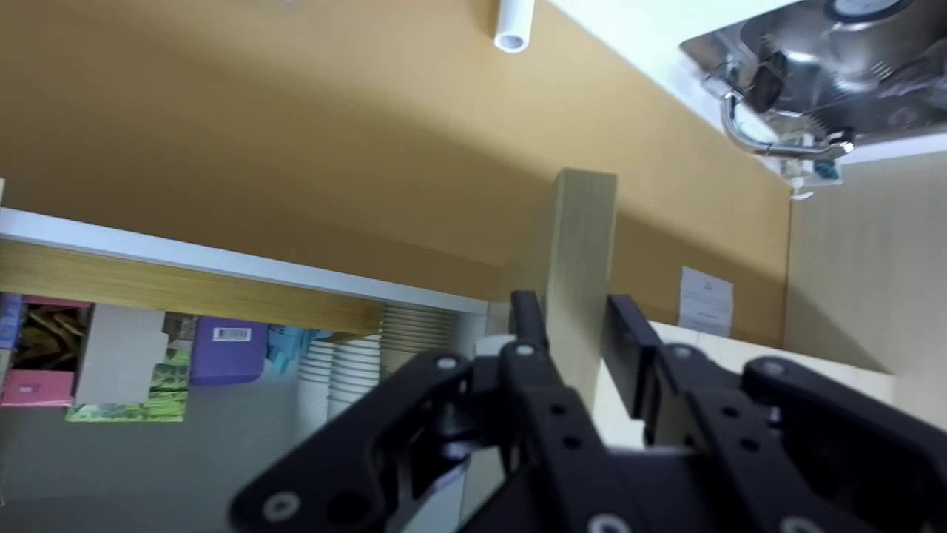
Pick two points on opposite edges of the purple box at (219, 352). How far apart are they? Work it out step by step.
Physical size: about 6.7 cm
Edges: (193, 350), (264, 357)
Apparent size = sqrt((264 - 193)^2 + (357 - 350)^2) = 71 px
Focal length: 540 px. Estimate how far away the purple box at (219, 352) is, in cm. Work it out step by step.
Depth = focal length * physical size / apparent size = 540 * 6.7 / 71 = 51.0 cm
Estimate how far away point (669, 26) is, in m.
1.204
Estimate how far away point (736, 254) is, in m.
1.645
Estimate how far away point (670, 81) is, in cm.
136.7
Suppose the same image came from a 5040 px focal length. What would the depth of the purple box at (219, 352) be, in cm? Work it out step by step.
Depth = focal length * physical size / apparent size = 5040 * 6.7 / 71 = 475.6 cm
